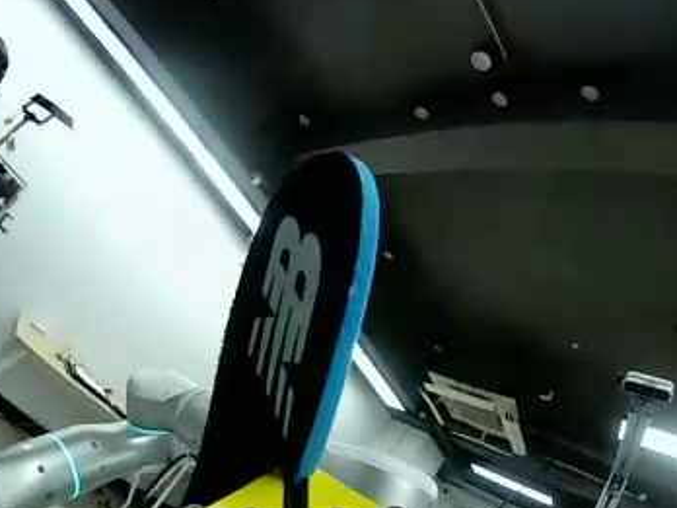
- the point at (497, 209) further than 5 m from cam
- Nope.
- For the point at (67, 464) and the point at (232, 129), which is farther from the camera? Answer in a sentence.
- Of the pair the point at (67, 464) and the point at (232, 129), the one farther out is the point at (232, 129).
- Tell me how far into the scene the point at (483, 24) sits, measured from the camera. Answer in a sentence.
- The range from the camera to the point at (483, 24) is 1.74 m.
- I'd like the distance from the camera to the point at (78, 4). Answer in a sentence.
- As far as I can tell, the point at (78, 4) is 2.13 m from the camera.
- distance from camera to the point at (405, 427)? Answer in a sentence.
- The camera is separated from the point at (405, 427) by 4.50 m.
